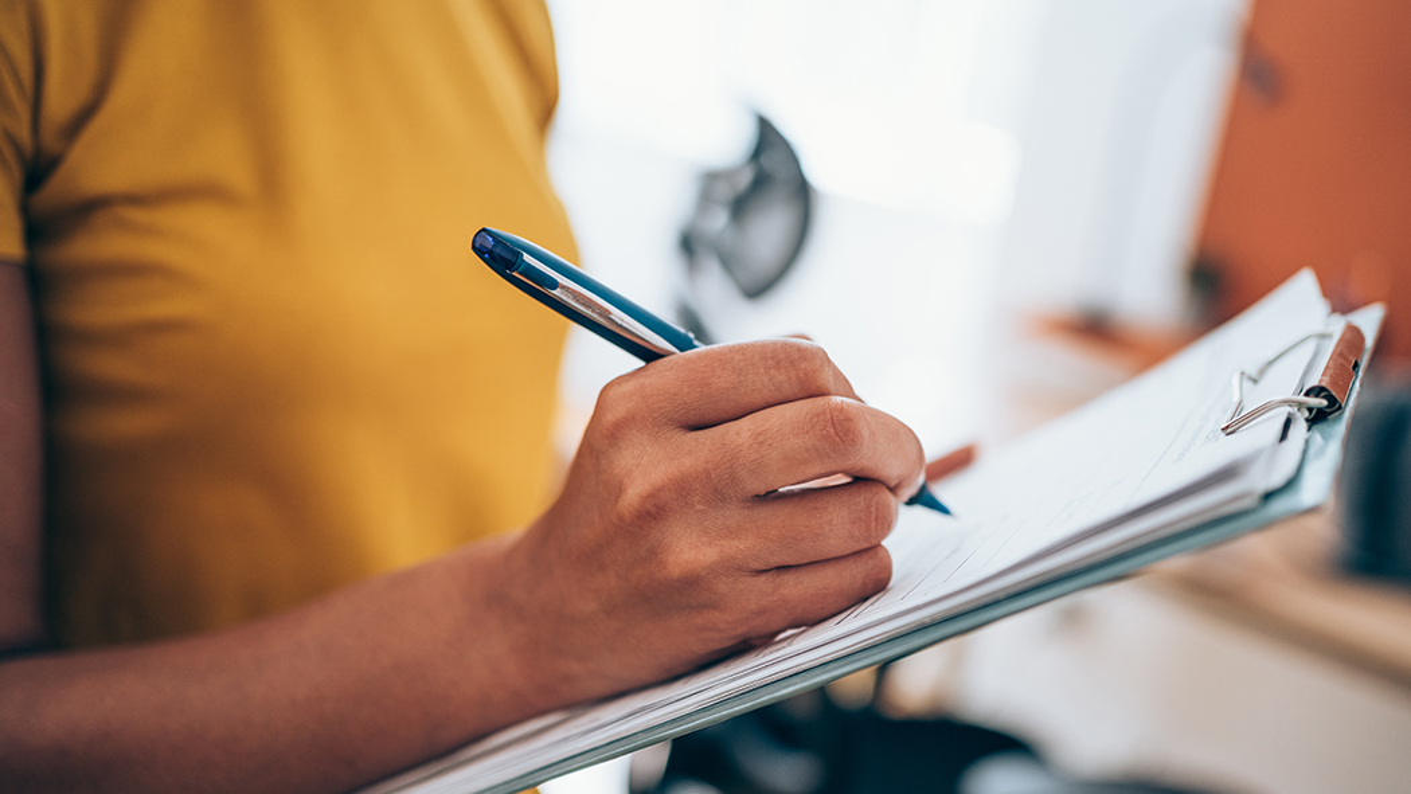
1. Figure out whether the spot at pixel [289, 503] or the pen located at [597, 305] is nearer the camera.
the pen located at [597, 305]
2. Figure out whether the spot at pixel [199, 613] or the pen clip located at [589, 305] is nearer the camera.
the pen clip located at [589, 305]
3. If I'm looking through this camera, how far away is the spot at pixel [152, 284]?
0.316m
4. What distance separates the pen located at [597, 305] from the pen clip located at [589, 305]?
0.002m
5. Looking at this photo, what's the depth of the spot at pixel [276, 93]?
0.337m
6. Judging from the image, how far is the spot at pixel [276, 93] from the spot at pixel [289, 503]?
0.152m
